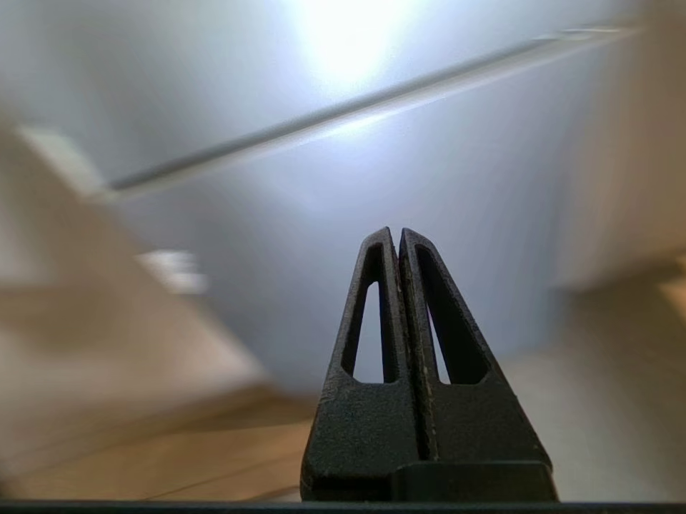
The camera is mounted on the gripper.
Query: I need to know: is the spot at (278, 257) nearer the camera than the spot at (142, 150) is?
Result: nope
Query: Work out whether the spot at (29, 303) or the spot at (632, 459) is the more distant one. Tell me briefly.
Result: The spot at (632, 459), I'd say.
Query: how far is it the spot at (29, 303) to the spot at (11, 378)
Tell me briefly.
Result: Close to 24.5cm.
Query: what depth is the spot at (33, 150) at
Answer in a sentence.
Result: The spot at (33, 150) sits about 52.8cm away.
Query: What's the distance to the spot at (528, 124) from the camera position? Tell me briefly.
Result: Somewhere near 53.3cm.
